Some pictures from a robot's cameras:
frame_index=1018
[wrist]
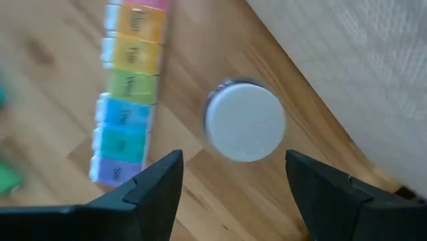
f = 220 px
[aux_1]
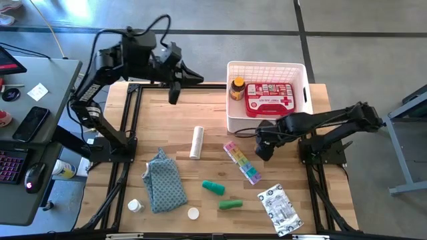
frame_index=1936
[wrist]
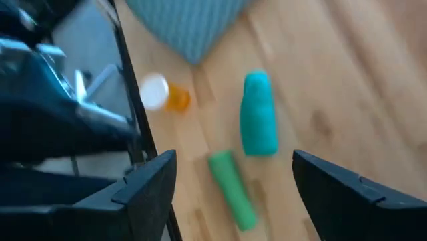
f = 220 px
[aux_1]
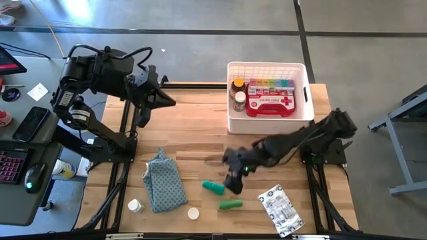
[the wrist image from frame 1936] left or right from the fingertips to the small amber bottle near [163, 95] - left
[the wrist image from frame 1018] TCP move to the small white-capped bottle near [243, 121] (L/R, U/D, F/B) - 1 cm to the right, 1 cm up, 3 cm forward
